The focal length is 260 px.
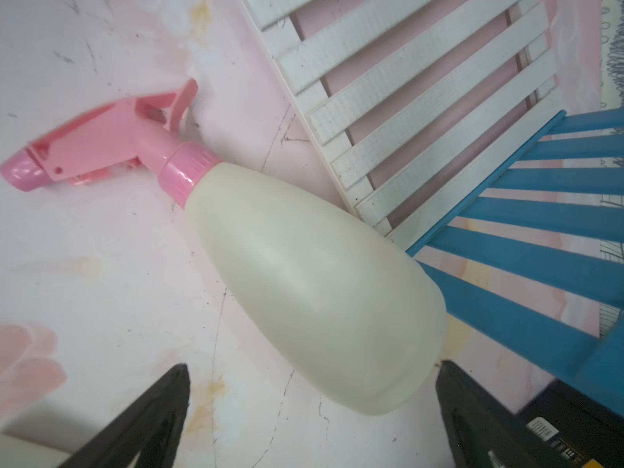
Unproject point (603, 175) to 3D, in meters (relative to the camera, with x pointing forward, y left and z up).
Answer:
(0.158, -0.176, 0.033)

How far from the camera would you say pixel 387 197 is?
0.181 metres

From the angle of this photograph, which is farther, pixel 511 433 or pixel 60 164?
pixel 60 164

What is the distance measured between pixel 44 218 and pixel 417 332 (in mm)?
190

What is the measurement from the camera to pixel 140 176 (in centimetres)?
14.4

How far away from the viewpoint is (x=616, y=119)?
194 millimetres

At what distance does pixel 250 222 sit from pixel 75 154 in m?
0.087

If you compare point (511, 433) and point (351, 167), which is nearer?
point (511, 433)

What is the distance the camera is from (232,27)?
146mm

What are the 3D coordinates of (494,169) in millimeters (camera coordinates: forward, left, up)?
(212, -147, 49)

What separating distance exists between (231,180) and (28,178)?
0.299ft

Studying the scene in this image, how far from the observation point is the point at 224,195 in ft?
0.395

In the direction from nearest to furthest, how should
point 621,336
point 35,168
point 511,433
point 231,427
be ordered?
point 511,433
point 621,336
point 35,168
point 231,427

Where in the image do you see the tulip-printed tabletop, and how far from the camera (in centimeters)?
[80,263], 14.2 centimeters

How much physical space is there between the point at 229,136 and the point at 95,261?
0.099 m

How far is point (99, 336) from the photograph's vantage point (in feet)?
0.496

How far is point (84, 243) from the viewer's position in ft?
0.461

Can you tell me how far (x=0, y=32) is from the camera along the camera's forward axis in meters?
0.115
